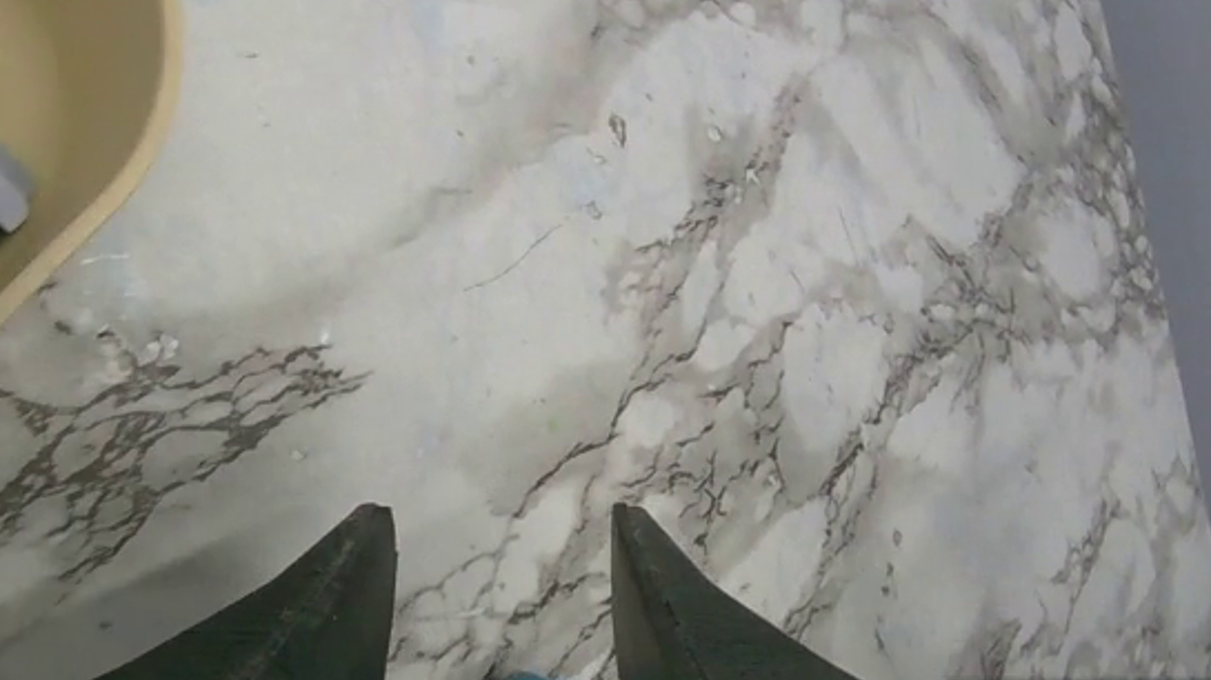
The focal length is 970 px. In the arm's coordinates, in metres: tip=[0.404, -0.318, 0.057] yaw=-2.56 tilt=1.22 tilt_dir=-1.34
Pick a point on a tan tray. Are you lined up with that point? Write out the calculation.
Tan tray: pixel (141, 107)
Going straight down, the gripper lands at: (355, 540)
Offset right in the image ≈ -0.059 m
Offset up in the image ≈ 0.051 m
Image right, in the arm's axes = (cos(yaw), sin(yaw)) = (cos(-2.56), sin(-2.56)) = (-0.836, -0.549)
Image up, in the arm's axes = (-sin(yaw), cos(yaw)) = (0.549, -0.836)
Move = offset right · image right + offset up · image up = -0.059 · (-0.836, -0.549) + 0.051 · (0.549, -0.836) = (0.077, -0.010) m
New position = tip + move = (0.404, -0.318) + (0.077, -0.010) = (0.481, -0.328) m
Distance to move = √(0.077² + (-0.010)²) = 0.078 m
Lined up (within 0.02 m)? 0.078 ≥ 0.02, so no
